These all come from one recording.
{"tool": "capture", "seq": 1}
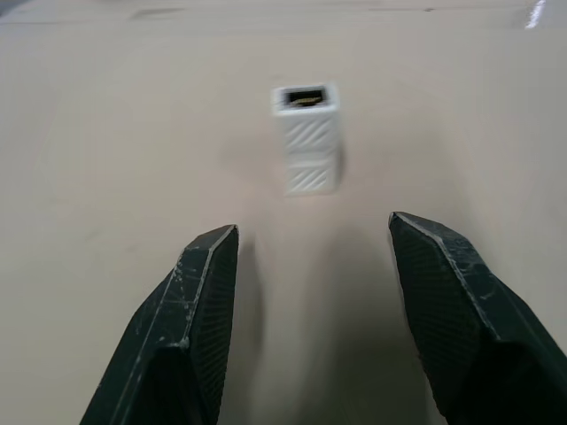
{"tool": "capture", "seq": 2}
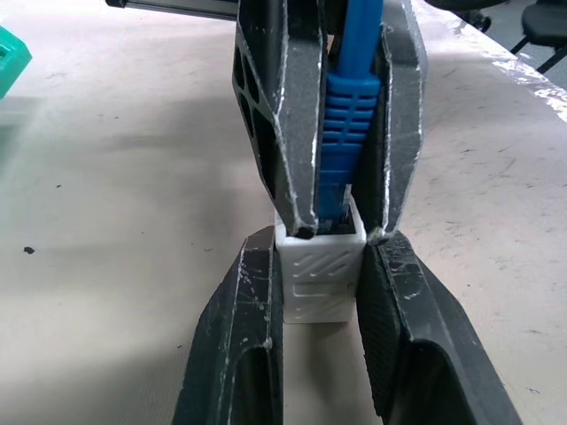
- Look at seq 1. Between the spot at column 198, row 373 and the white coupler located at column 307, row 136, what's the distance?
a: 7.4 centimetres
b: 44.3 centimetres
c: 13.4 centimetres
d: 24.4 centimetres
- a
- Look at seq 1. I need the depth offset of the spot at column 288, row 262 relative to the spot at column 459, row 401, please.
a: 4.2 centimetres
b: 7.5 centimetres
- a
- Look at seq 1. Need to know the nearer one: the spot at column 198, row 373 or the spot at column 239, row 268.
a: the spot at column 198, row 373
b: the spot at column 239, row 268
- a
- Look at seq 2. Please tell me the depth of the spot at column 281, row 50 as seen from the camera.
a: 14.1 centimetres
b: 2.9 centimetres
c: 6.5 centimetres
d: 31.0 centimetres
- c
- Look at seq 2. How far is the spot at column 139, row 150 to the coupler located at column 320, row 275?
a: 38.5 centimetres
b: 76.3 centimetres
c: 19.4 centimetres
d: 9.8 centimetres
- d
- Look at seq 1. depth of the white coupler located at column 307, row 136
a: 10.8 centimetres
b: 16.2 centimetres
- a
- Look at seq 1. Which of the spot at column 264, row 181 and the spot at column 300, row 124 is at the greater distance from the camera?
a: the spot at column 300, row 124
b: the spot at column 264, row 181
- b
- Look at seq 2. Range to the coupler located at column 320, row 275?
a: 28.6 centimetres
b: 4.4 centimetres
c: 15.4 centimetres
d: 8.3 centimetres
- d
